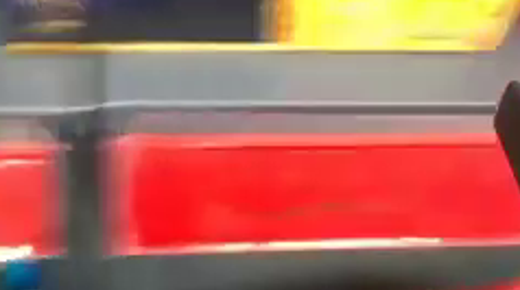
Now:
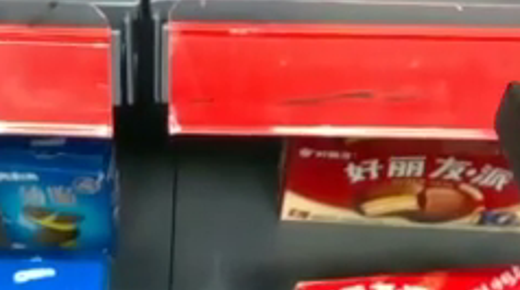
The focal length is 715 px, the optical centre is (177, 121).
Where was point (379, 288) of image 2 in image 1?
out of view
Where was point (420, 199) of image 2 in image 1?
hidden
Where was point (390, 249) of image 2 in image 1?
[328, 270]
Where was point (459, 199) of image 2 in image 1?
hidden
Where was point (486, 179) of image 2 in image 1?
hidden
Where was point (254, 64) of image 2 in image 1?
[223, 178]
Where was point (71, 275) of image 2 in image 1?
out of view
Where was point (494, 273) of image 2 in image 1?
out of view
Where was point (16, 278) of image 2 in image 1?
out of view
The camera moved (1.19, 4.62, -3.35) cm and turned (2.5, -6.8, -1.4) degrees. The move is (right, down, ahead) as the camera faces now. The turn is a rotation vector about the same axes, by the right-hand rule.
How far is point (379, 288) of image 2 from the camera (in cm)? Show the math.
Same point in image 1: out of view, so can't triangulate
Depth by eye ≈ 48.2 cm
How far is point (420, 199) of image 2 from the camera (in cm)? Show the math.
Same point in image 1: hidden, so can't triangulate
Depth by eye ≈ 60.1 cm
